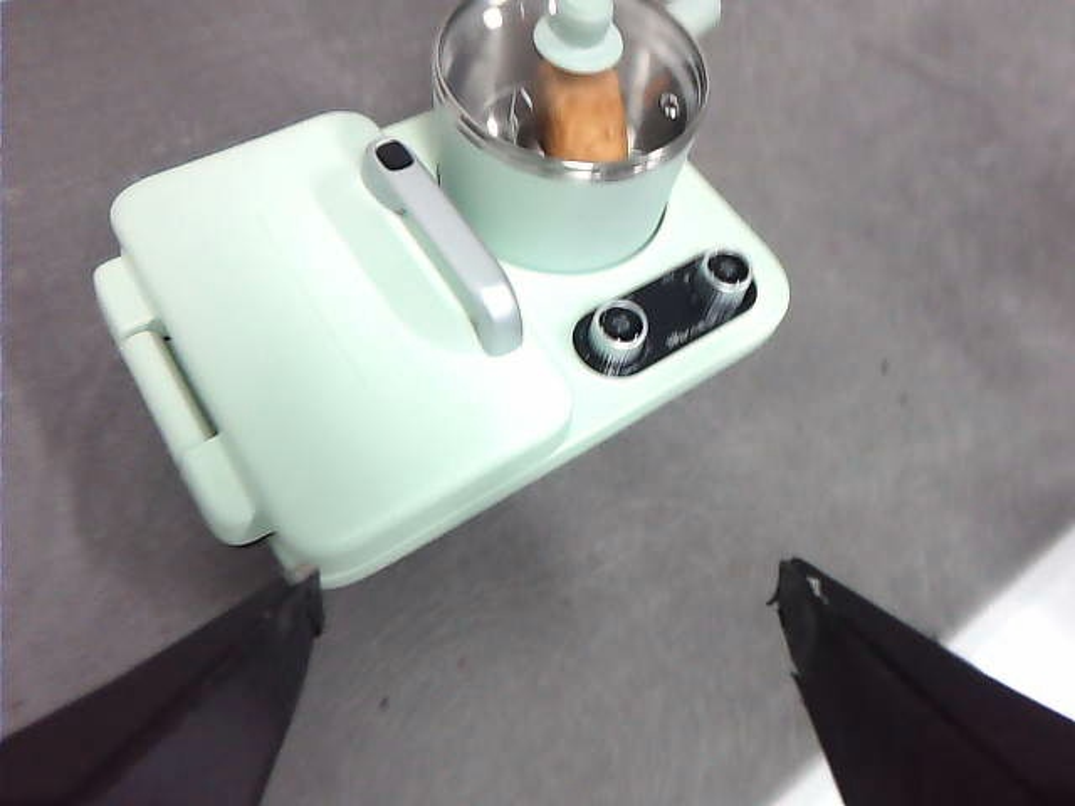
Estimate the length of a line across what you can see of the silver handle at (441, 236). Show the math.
Actual size ≈ 13.5 cm
Opposite edges: (374, 143), (518, 344)
Size in the image = sqrt((518 - 374)^2 + (344 - 143)^2) = 247 px
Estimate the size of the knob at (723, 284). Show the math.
Actual size ≈ 3.9 cm
Opposite edges: (713, 253), (733, 311)
Size in the image = sqrt((733 - 713)^2 + (311 - 253)^2) = 61 px
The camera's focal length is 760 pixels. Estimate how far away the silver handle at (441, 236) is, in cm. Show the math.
Distance from the camera = focal length * actual size / size in the image = 760 * 13.5 / 247 = 41.5 cm
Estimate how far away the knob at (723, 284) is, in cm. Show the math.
Distance from the camera = focal length * actual size / size in the image = 760 * 3.9 / 61 = 48.6 cm
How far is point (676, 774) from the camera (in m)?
0.40
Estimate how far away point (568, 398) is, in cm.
40.3
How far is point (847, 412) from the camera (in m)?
0.52
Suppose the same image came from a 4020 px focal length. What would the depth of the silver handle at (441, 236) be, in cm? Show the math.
Distance from the camera = focal length * actual size / size in the image = 4020 * 13.5 / 247 = 219.7 cm
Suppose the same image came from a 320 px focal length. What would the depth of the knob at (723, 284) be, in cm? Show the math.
Distance from the camera = focal length * actual size / size in the image = 320 * 3.9 / 61 = 20.5 cm
